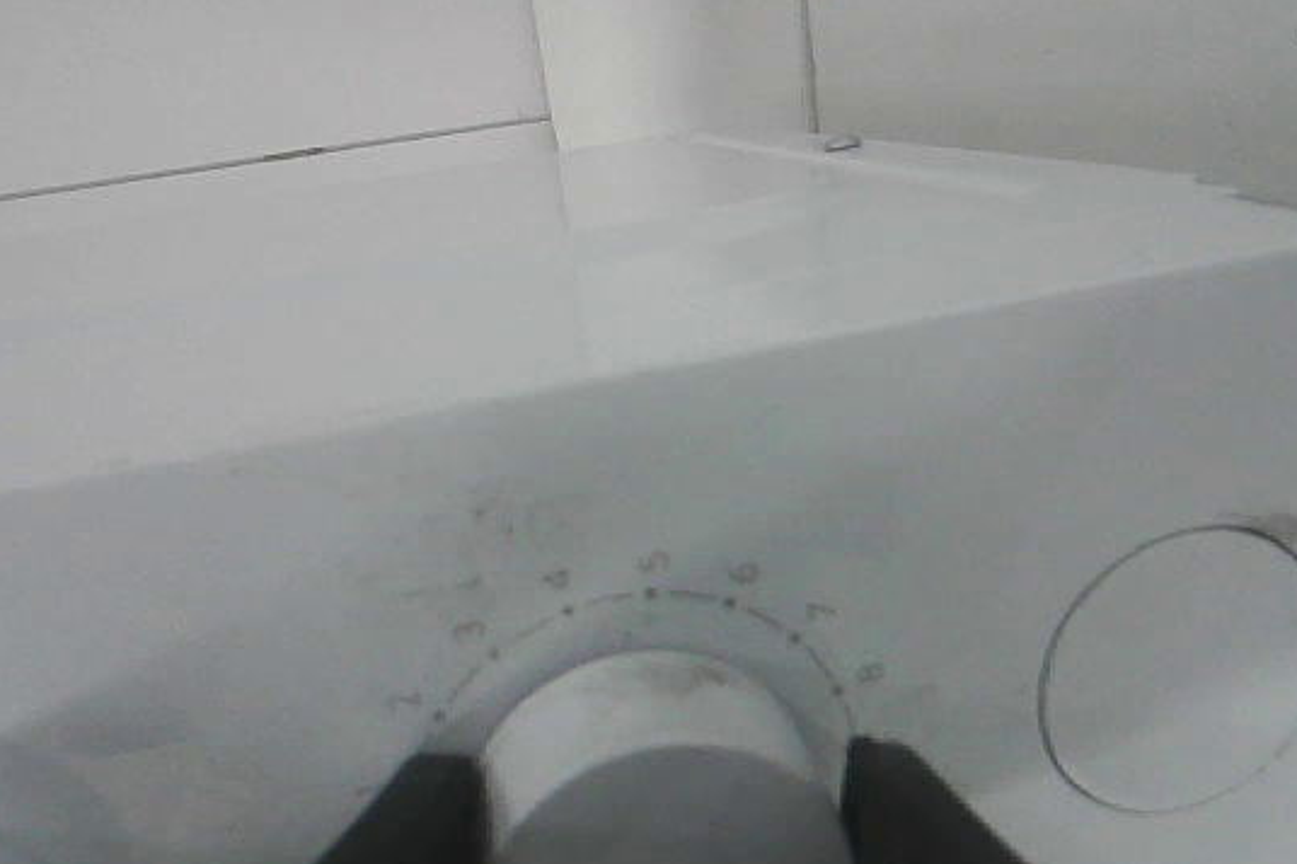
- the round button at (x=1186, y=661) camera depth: 13.5 centimetres.
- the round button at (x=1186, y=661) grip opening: 3.4 centimetres.
